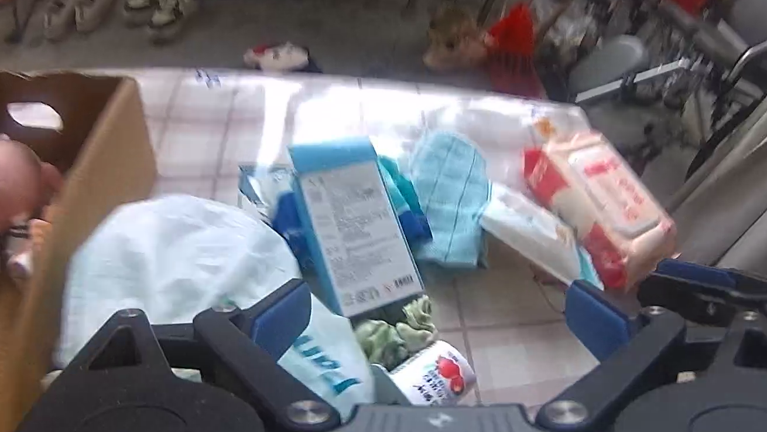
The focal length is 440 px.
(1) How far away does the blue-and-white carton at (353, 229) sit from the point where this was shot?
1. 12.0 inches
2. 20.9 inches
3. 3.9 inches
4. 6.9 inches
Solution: 1
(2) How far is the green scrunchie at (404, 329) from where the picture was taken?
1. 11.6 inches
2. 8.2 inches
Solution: 1
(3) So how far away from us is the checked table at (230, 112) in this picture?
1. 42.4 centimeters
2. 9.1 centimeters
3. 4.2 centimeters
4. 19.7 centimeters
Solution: 1
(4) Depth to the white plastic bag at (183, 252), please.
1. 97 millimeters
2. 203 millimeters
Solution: 2
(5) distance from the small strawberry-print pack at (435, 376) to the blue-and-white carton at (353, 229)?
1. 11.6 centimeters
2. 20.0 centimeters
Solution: 1
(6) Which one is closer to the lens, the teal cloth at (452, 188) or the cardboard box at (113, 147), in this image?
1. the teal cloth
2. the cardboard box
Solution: 2
